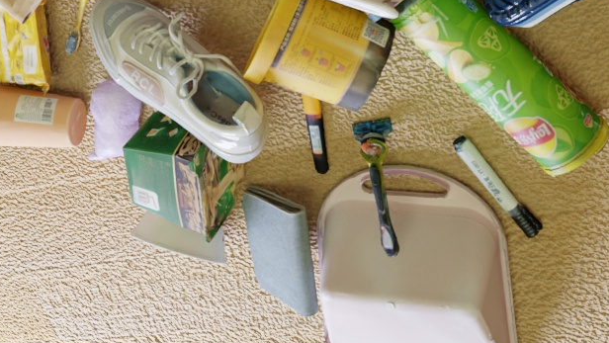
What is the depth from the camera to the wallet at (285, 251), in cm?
103.2
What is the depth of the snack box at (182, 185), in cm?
100.7
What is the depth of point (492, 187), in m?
0.914
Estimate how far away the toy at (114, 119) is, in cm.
106.0
